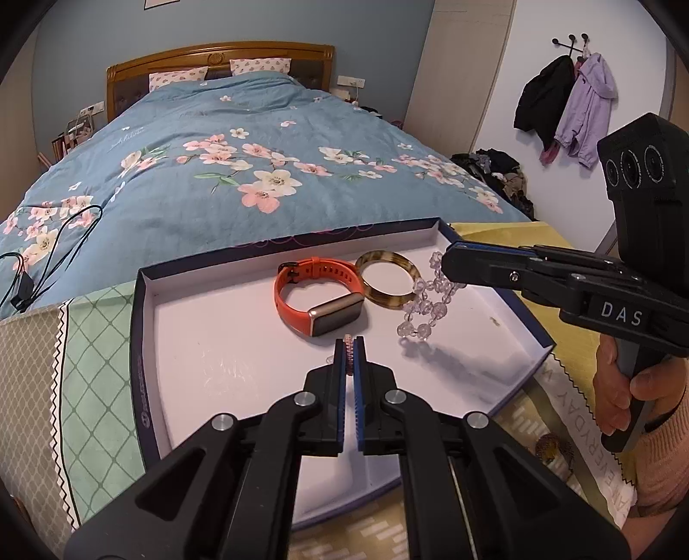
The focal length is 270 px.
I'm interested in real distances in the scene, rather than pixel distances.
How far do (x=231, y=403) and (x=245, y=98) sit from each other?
1585mm

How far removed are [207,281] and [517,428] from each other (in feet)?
0.896

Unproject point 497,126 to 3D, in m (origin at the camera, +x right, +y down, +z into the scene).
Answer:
(1.068, -1.078, 1.437)

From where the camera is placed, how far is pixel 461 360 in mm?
190

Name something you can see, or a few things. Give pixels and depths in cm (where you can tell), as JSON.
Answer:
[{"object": "tortoiseshell bangle", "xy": [390, 280]}, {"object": "small pink beaded bracelet", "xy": [350, 351]}, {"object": "beads", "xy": [424, 302], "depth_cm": 16.7}, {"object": "shallow white box lid", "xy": [207, 345], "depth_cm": 16.0}, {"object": "orange smart band", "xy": [319, 297]}, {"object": "blue floral duvet", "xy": [259, 164], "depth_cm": 49.7}]

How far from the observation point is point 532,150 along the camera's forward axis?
4.106 ft

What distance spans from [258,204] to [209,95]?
1359 mm

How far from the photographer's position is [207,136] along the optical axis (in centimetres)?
56.3

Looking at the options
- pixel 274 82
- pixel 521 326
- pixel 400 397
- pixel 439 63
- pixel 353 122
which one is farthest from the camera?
pixel 439 63

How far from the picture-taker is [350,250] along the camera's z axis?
9.57 inches

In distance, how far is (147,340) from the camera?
139 mm

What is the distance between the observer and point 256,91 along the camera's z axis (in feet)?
4.043

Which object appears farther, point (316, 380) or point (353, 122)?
point (353, 122)

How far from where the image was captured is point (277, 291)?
0.182m

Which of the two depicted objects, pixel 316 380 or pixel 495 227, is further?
pixel 495 227

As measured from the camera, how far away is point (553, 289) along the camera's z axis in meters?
0.084

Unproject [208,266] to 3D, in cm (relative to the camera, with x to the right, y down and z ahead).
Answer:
(-10.8, -0.9, 18.6)

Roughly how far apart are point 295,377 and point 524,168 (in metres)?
1.865
